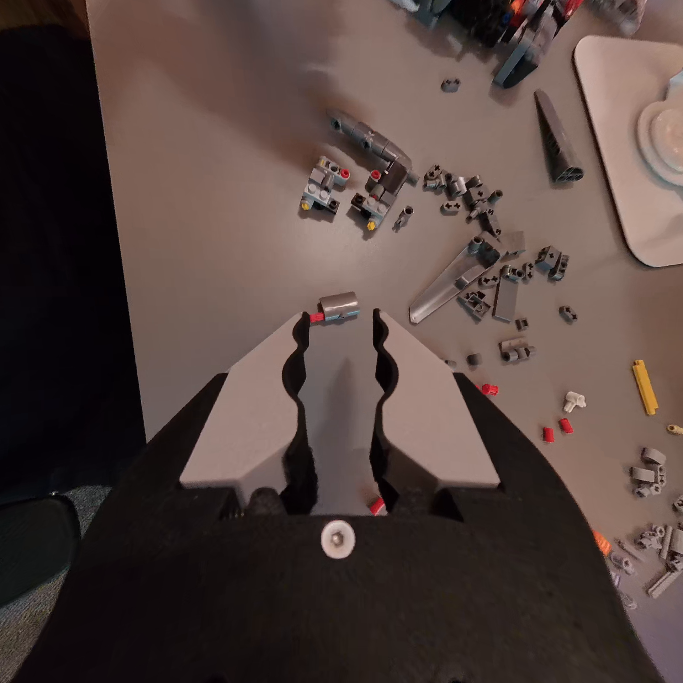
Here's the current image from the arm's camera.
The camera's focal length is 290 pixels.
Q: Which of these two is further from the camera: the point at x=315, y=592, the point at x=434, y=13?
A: point at x=434, y=13
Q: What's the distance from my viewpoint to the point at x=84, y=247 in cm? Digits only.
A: 24.0
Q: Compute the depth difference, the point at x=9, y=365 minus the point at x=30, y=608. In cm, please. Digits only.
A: -50.2
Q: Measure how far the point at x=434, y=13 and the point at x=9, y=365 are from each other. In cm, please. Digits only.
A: 41.8
